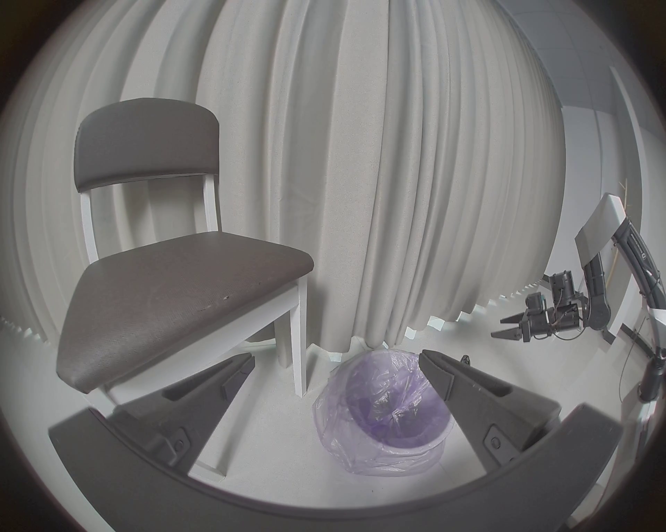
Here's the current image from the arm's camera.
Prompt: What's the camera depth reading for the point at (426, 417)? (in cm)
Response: 30.4 cm

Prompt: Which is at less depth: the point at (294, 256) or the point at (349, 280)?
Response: the point at (294, 256)

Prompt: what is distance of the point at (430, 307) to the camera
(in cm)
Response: 73.5 cm

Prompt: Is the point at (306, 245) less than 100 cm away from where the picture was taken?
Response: yes

